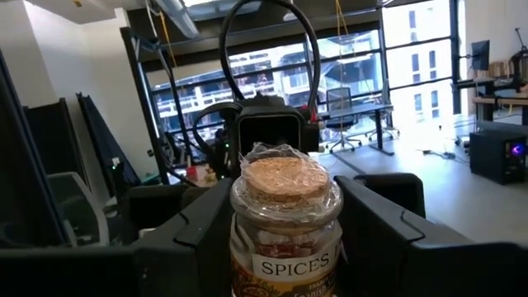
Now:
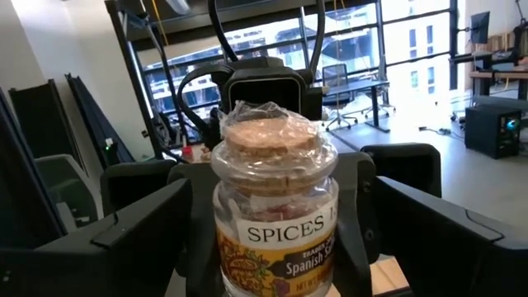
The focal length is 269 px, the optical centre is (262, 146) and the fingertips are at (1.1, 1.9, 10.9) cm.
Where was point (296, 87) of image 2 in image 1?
[296, 122]
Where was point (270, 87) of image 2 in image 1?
[274, 122]
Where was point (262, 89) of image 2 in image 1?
[267, 124]
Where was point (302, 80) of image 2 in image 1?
[301, 117]
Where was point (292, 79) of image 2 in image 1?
[293, 116]
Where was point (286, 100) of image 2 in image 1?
[288, 133]
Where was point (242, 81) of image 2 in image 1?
[249, 117]
